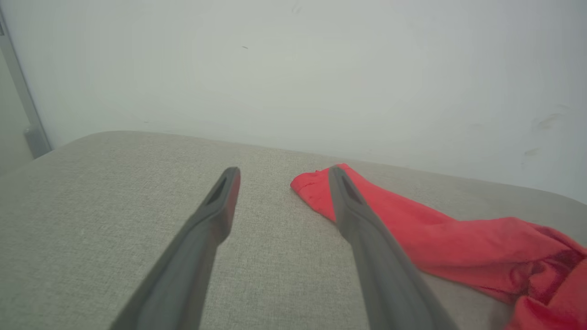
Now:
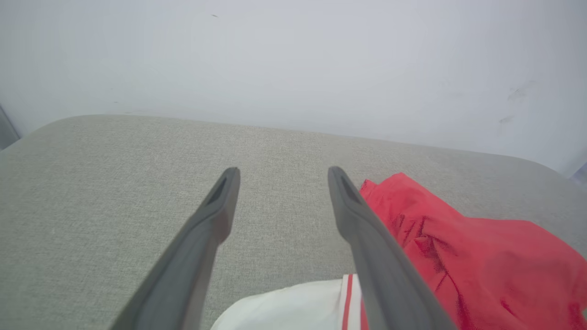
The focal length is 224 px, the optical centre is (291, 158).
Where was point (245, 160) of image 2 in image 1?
[268, 177]
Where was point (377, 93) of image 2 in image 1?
[396, 122]
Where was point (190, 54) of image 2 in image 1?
[220, 81]
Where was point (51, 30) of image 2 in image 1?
[97, 54]
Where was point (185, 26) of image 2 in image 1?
[217, 56]
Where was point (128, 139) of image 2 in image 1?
[158, 152]
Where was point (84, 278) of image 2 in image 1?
[108, 280]
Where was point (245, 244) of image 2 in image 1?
[269, 258]
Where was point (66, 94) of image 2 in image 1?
[102, 112]
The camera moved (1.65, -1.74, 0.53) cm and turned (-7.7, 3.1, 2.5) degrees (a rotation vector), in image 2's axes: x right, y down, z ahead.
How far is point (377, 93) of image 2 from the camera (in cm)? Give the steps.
Same point in image 1: (396, 122)
Lens distortion: small
With the camera's turn undone = (396, 122) rotated by (7.7, -3.1, -2.5) degrees = (382, 87)
Parallax in y = 87 − 93 = -6 px, too small to triangulate
Estimated depth ≈ 59.6 cm
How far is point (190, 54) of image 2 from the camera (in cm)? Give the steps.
Same point in image 1: (220, 81)
Lens distortion: small
With the camera's turn undone = (220, 81) rotated by (7.7, -3.1, -2.5) degrees = (198, 47)
Parallax in x = 198 − 190 = 8 px, too small to triangulate
Estimated depth ≈ 52.0 cm
